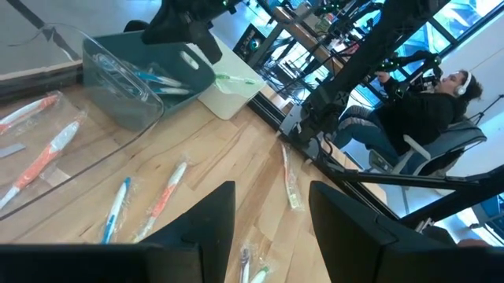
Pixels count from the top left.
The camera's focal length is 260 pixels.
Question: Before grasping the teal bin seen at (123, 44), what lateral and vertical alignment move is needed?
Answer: Left by 227 mm, then up by 68 mm.

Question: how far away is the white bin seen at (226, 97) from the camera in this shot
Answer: 525 mm.

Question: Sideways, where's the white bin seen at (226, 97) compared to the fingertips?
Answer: Left by 68 mm.

